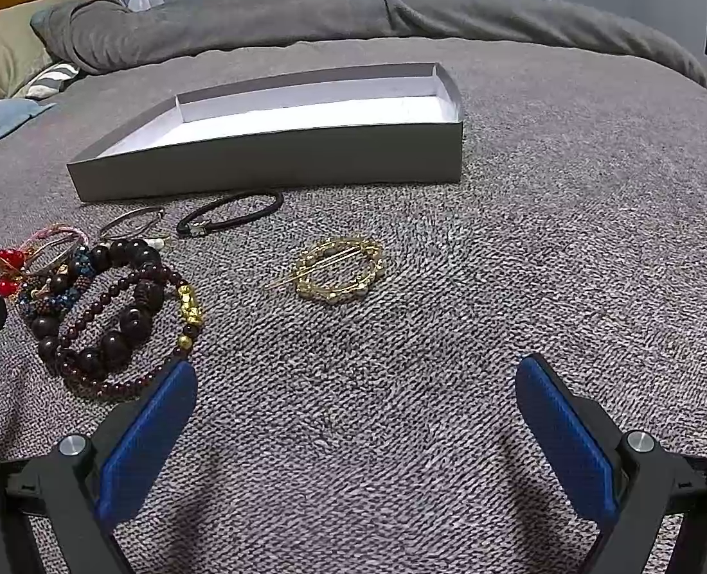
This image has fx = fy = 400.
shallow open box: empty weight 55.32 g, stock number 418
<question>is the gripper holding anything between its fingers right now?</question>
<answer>no, there's nothing between the fingers.</answer>
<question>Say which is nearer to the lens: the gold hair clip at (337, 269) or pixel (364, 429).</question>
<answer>pixel (364, 429)</answer>
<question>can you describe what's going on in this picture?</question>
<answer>a gripper with two padded fingers is reaching over a bed with a textured grey cover. there's a pile of bracelets on the left, a round gold piece of jewellery near the middle and an open shallow box behind them. some bedding is bunched up at the back.</answer>
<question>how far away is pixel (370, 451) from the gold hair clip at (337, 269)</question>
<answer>78 mm</answer>
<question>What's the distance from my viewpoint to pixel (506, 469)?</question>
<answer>116 mm</answer>
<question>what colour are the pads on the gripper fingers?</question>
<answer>dark blue</answer>
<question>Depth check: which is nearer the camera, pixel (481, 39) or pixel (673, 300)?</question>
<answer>pixel (673, 300)</answer>
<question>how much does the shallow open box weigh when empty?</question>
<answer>the shallow open box weighs 55.32 g when empty.</answer>
